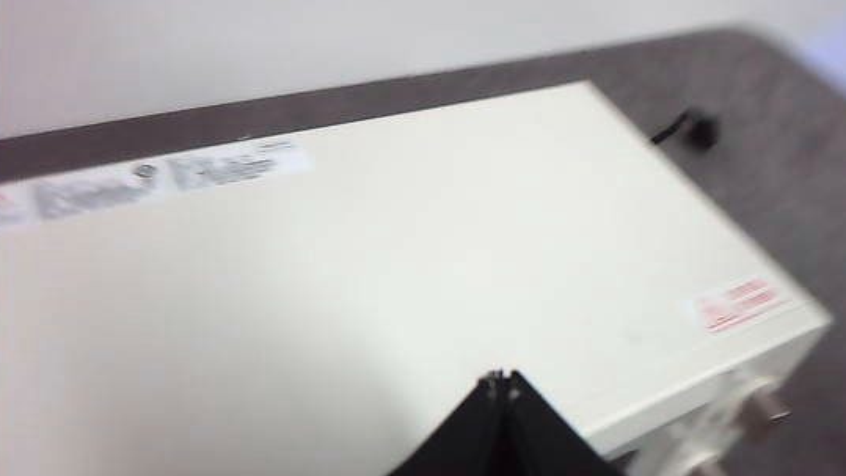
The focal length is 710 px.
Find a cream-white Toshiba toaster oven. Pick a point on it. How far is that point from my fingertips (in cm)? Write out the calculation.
Where the fingertips would meet: pixel (509, 422), depth ≈ 12.3 cm
Cream-white Toshiba toaster oven: pixel (383, 267), depth ≈ 31.1 cm
Forward = object depth − fingertip depth = 31.1 − 12.3 = 18.8 cm
Right of the fingertips ≈ -5.3 cm
Down from the fingertips ≈ -2.2 cm
Distance = √(forward² + right² + down²) = √(18.8² + (-5.3)² + (-2.2)²) = 19.7 cm
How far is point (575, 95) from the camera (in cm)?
43.8
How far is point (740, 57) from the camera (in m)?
0.954
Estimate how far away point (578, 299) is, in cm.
31.7
